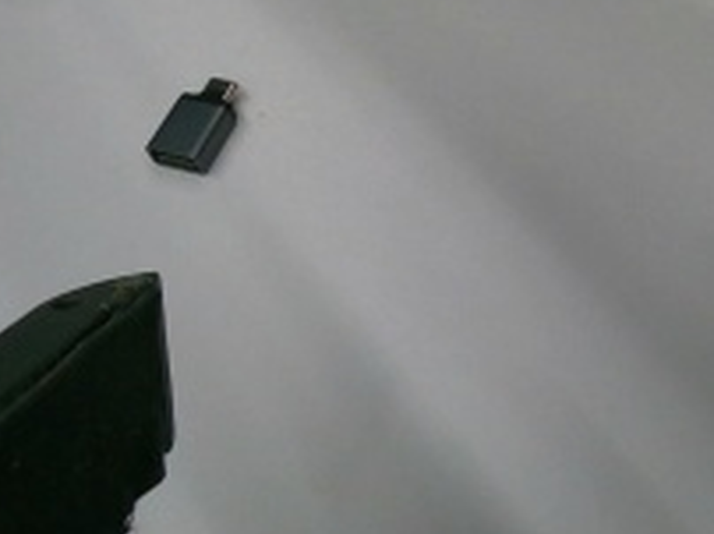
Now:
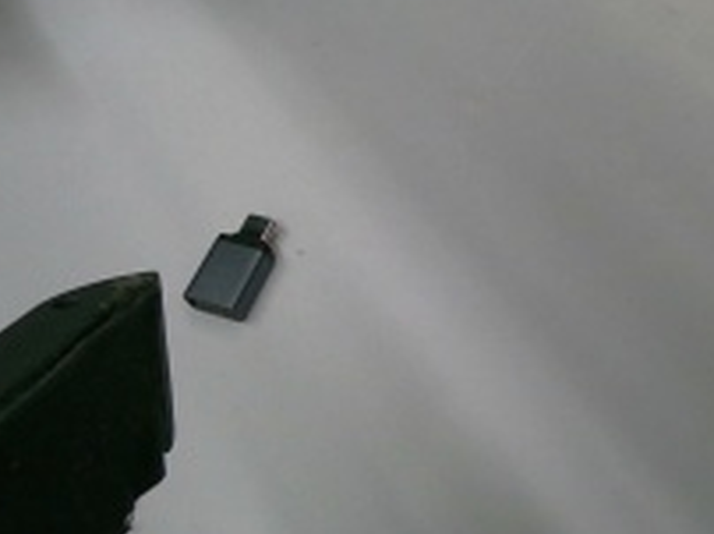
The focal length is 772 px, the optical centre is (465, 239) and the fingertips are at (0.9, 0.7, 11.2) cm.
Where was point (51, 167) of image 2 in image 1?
[13, 45]
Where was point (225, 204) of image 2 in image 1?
[188, 69]
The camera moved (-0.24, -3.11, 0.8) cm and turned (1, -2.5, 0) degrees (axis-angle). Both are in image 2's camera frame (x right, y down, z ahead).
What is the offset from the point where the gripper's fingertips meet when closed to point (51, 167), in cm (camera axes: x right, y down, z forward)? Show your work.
Match in image 1: (13, 45)
Lens distortion: small
Without the rotation = (13, 45) rotated by (-1, 2.5, 0) degrees = (59, 64)
Disparity in y = 64 - 167 = -103 px
Pixels from centre = 64 - 239 = -175 px
Depth = (focal length * move down - pixels from centre * move ahead) / disparity = (772 * (-3.11) - (-175) * 0.8) / (-103) = (-2400.92 - (-140)) / (-103) = -2260.92 / (-103) = 22.0 cm
Right of the camera = (x - centre x) * depth / focal length = (51 - 465) * 22.0 / 772 = -11.8 cm
Down from the camera = (y - centre y) * depth / focal length = (167 - 239) * 22.0 / 772 = -2.1 cm
Offset = (right, down, depth) - fingertips = (-11.8, -2.1, 22.0) - (0.9, 0.7, 11.2) = (-12.7, -2.8, 10.8) cm
Between the fingers? no
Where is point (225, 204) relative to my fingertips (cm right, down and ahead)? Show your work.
Match in image 1: (188, 69)
Lens distortion: small
Without the rotation = (188, 69) rotated by (-1, 2.5, 0) degrees = (226, 85)
Disparity in y = 85 - 204 = -119 px
Pixels from centre = 85 - 239 = -154 px
Depth = (focal length * move down - pixels from centre * move ahead) / disparity = (772 * (-3.11) - (-154) * 0.8) / (-119) = (-2400.92 - (-123.2)) / (-119) = -2277.72 / (-119) = 19.1 cm
Right of the camera = (x - centre x) * depth / focal length = (225 - 465) * 19.1 / 772 = -5.9 cm
Down from the camera = (y - centre y) * depth / focal length = (204 - 239) * 19.1 / 772 = -0.9 cm
Offset = (right, down, depth) - fingertips = (-5.9, -0.9, 19.1) - (0.9, 0.7, 11.2) = (-6.8, -1.6, 7.9) cm
Between the fingers? no
